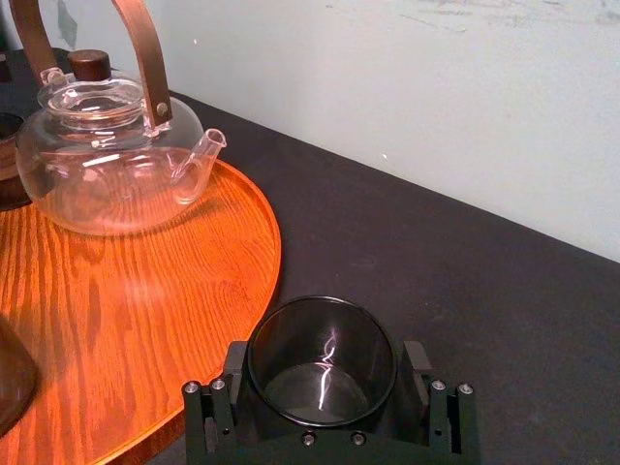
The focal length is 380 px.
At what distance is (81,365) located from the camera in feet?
0.702

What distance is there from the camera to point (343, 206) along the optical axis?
1.159 ft

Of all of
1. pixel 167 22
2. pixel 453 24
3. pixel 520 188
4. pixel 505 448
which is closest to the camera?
pixel 505 448

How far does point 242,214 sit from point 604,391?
27.8 centimetres

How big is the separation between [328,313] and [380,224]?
158 millimetres

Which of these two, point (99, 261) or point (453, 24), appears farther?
point (453, 24)

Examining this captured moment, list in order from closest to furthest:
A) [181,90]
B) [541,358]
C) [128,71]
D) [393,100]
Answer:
[541,358]
[393,100]
[181,90]
[128,71]

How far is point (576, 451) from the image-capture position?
19.4 cm

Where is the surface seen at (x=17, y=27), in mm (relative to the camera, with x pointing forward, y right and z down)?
(273, -212, -152)

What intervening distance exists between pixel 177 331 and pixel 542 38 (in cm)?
33.0

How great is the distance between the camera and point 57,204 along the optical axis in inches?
10.79

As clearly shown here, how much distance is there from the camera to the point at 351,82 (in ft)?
1.287

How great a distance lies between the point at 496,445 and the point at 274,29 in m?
0.425

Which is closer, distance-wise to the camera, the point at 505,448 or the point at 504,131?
the point at 505,448

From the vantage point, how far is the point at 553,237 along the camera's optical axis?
33.2 centimetres

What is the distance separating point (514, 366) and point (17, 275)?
0.335m

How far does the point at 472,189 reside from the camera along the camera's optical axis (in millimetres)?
370

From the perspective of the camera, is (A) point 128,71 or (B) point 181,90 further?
(A) point 128,71

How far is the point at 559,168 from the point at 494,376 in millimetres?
194

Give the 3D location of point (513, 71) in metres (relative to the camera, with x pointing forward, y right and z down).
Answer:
(0.301, 0.161, -0.133)

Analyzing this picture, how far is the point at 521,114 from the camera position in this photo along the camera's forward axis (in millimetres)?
313

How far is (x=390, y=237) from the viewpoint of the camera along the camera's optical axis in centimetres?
32.2

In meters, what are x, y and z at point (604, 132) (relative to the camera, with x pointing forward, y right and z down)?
(0.286, 0.221, -0.080)
